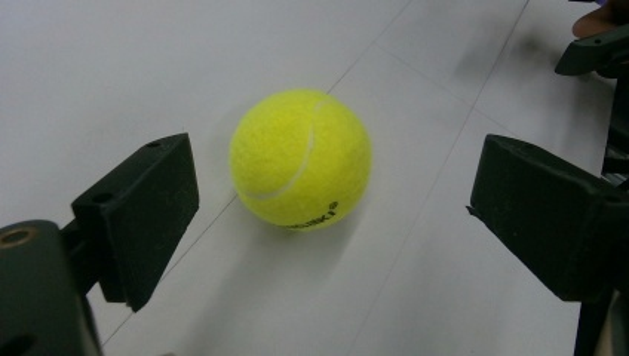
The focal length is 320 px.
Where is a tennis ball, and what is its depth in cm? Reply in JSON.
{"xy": [300, 147], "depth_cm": 12.5}
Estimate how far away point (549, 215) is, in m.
0.072
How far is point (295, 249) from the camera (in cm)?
16.9
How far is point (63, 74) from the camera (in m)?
0.182
